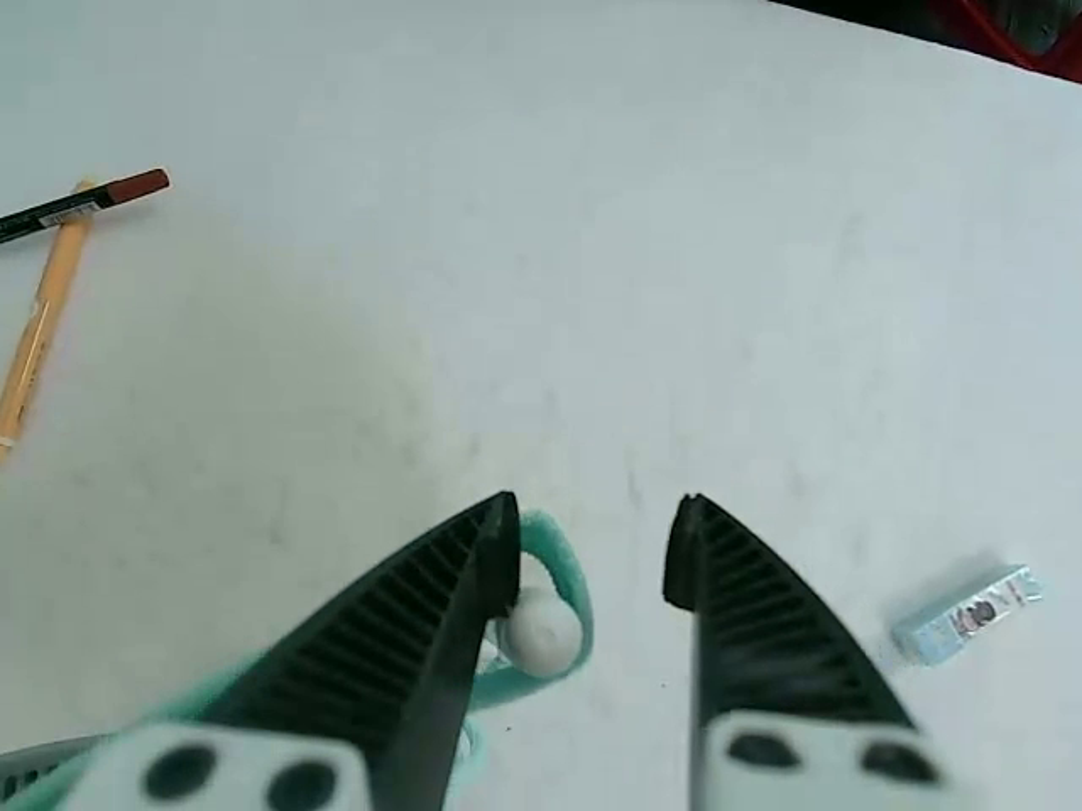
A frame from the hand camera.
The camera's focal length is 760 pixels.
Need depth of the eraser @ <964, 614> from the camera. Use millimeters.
Maybe 324 millimeters.
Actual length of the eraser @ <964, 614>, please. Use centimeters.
around 6.9 centimeters
